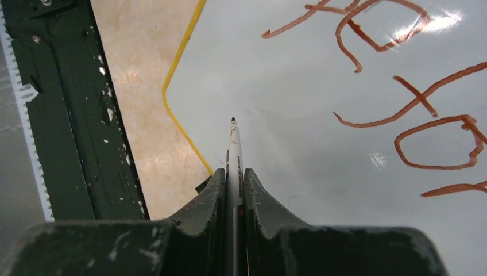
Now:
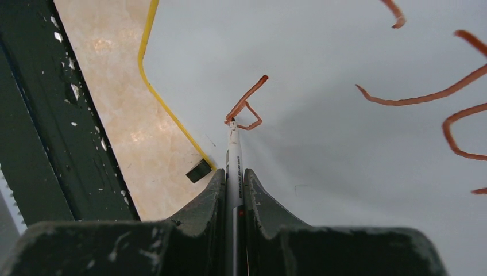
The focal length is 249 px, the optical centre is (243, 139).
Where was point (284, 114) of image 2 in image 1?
[278, 135]
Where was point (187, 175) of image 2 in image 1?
[196, 189]
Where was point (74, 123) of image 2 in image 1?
[106, 141]
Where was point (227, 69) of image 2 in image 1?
[234, 98]
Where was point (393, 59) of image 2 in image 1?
[353, 93]
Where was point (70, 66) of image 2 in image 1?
[109, 94]
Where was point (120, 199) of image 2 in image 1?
[137, 208]
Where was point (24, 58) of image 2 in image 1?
[74, 86]
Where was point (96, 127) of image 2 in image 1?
[124, 144]
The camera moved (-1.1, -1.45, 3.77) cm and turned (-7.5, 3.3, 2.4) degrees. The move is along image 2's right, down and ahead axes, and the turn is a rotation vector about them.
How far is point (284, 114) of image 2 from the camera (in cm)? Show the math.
Match in image 1: (278, 135)
Lens distortion: small
With the camera's turn undone = (278, 135) rotated by (7.5, -3.3, -2.4) degrees = (263, 101)
Parallax in x = 263 - 284 = -21 px
Pixels from centre = 263 - 243 = 20 px
Depth = (focal length · move right - pixels from centre · move ahead) / parallax = (249 · (-1.1) - 20 · 3.77) / (-21) = (-273.9 - 75.4) / (-21) = -349.3 / (-21) = 16.6 cm
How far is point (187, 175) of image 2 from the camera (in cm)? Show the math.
Match in image 1: (196, 189)
Lens distortion: small
With the camera's turn undone = (196, 189) rotated by (7.5, -3.3, -2.4) degrees = (183, 158)
Parallax in y = 158 - 175 = -17 px
Pixels from centre = 158 - 139 = 19 px
Depth = (focal length · move down - pixels from centre · move ahead) / parallax = (249 · (-1.45) - 19 · 3.77) / (-17) = (-361.05 - 71.63) / (-17) = -432.68 / (-17) = 25.5 cm
